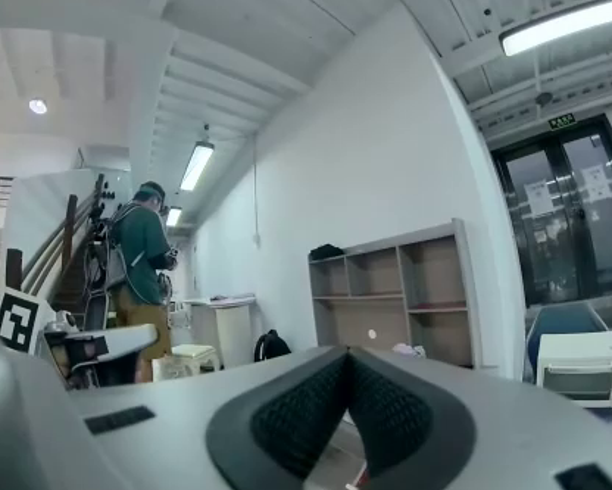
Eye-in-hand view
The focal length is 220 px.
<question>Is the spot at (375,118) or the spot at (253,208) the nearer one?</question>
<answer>the spot at (375,118)</answer>
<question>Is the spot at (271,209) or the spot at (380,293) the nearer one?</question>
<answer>the spot at (380,293)</answer>
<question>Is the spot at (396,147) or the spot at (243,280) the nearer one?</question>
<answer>the spot at (396,147)</answer>
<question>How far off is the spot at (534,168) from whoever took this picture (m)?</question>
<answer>~1.96 metres</answer>
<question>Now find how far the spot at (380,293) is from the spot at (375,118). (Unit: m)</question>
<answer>~0.97 metres</answer>
